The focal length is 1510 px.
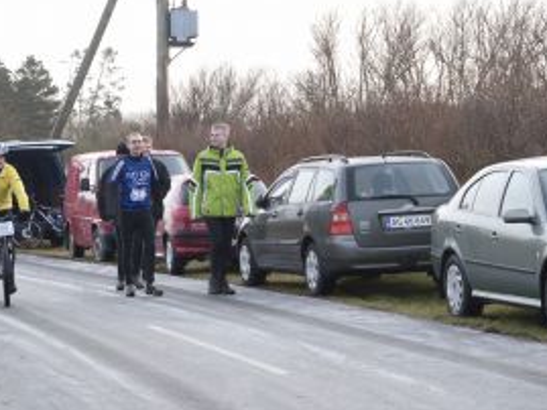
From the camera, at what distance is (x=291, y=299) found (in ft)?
62.3

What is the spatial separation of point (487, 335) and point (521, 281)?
2.18ft

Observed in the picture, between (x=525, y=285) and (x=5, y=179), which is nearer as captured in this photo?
(x=525, y=285)

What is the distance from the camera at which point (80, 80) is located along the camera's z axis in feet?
126

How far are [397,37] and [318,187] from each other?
78.1 ft

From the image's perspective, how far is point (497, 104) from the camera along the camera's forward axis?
2300 centimetres

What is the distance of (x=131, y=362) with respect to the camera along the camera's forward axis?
41.2 ft

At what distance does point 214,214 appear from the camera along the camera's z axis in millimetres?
20025

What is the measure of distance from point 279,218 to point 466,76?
10053 millimetres

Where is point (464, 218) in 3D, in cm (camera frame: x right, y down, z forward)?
(200, 14, 1579)

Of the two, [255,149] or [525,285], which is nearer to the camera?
[525,285]

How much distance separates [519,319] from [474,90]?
32.1ft

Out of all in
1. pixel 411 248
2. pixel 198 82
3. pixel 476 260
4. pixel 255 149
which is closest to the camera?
pixel 476 260

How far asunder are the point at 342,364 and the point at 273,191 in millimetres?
8928

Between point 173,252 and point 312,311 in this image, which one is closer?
point 312,311

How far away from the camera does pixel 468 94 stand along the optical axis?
970 inches

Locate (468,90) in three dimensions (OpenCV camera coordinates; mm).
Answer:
(3262, -1917, 25267)

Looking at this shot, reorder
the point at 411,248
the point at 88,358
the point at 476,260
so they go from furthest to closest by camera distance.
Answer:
the point at 411,248
the point at 476,260
the point at 88,358

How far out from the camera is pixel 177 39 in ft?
110

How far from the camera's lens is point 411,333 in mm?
14362

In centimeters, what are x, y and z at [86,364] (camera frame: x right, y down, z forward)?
(-156, 133, 1253)

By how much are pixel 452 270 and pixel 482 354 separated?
11.3 feet

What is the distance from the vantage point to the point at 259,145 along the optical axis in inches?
1268
